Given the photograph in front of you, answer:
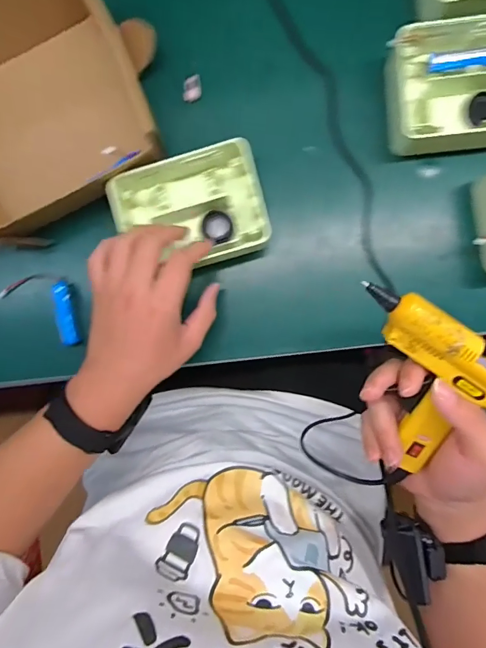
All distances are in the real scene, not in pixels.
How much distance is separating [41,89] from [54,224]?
17.6 cm

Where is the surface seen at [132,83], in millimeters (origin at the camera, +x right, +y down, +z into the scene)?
(-103, -224, 376)

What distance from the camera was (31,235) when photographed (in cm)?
42.3

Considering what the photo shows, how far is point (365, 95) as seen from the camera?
424 mm

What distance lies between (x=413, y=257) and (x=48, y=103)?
461 mm

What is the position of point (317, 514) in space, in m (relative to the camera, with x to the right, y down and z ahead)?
(0.074, 0.189, 0.395)

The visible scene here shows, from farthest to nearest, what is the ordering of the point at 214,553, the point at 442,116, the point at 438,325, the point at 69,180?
1. the point at 69,180
2. the point at 442,116
3. the point at 214,553
4. the point at 438,325

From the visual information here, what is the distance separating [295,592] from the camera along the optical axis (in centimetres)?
32.8

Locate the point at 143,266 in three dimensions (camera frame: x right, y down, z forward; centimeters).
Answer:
(-8.7, -5.1, 35.2)

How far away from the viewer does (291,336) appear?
0.437 m

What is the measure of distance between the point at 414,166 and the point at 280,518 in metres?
0.384

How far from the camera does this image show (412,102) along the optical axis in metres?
0.396

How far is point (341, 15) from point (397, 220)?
0.224 m

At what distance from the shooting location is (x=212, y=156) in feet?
1.330

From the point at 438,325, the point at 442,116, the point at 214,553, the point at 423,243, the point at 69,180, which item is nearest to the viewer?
the point at 438,325

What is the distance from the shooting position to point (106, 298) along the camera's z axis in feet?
1.174

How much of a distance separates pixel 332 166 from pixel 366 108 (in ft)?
0.225

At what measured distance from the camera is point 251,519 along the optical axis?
37.3 cm

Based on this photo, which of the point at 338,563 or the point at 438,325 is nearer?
the point at 438,325

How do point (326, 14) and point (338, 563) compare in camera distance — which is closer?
point (338, 563)

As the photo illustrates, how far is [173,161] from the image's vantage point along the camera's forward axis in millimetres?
402

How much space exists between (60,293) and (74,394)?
0.424ft

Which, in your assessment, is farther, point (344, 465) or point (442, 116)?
point (344, 465)
